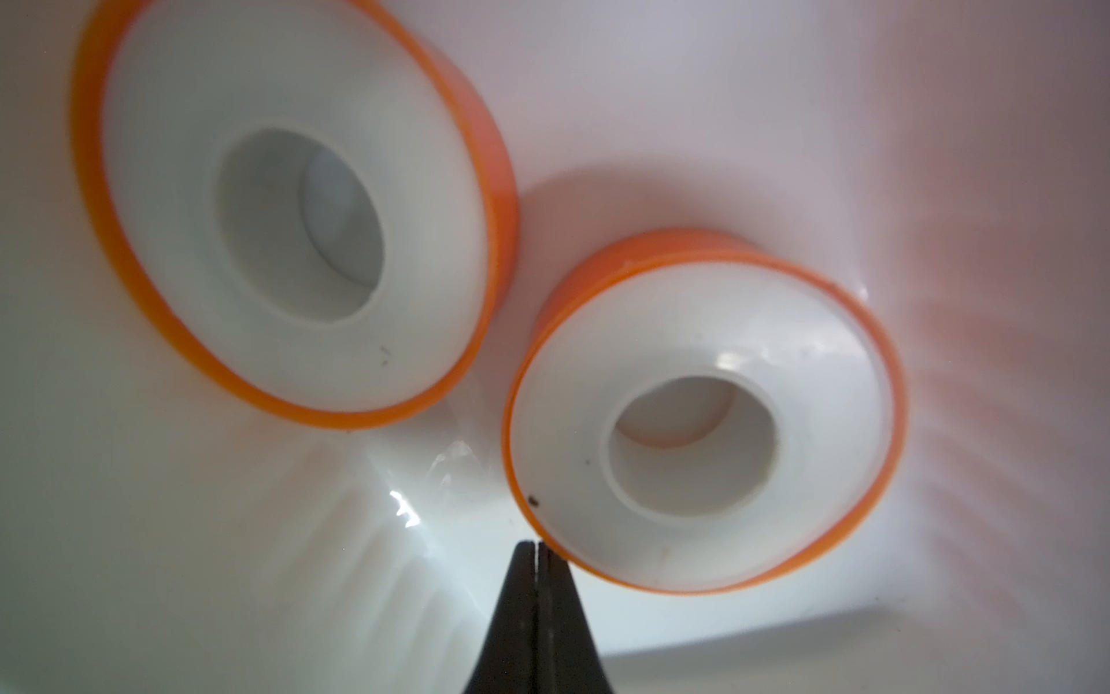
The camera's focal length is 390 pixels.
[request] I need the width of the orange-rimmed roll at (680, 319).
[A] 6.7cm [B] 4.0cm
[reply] A
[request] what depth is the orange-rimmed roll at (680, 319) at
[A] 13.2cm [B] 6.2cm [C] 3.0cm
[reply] B
